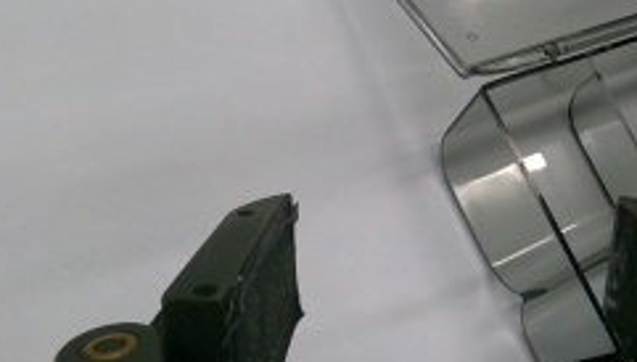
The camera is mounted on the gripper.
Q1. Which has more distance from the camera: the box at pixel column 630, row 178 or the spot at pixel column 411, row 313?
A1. the box at pixel column 630, row 178

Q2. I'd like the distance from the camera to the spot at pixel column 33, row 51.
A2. 19.0 cm

